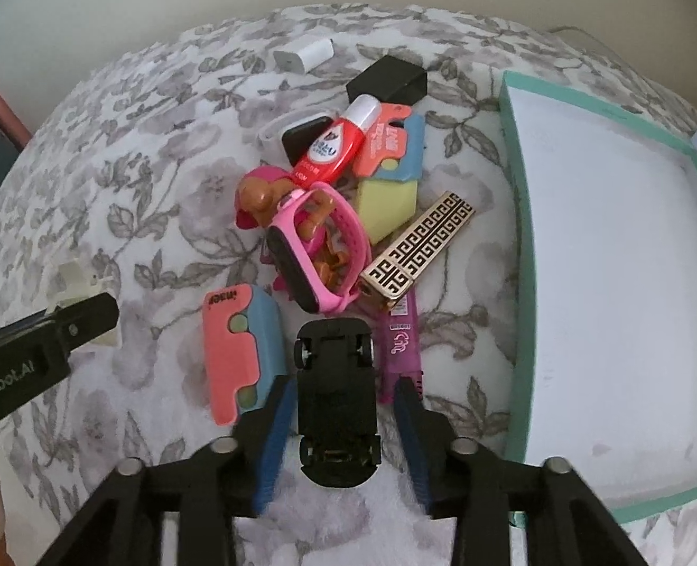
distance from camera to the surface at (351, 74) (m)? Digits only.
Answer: 0.252
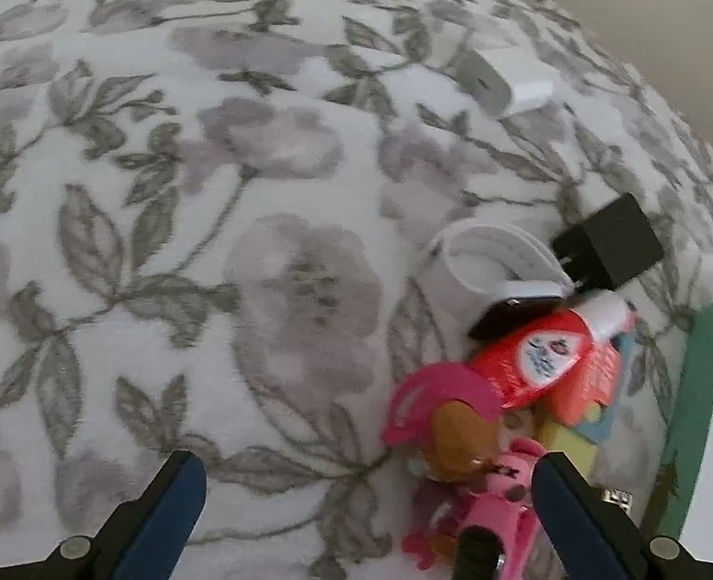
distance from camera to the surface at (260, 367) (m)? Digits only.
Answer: 0.155
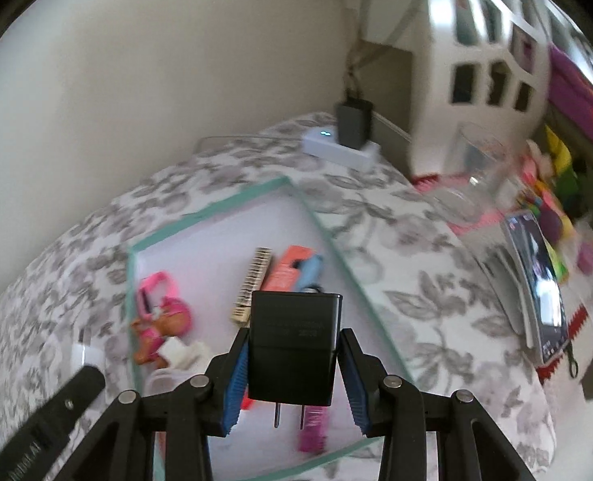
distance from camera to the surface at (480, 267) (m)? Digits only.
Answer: 0.223
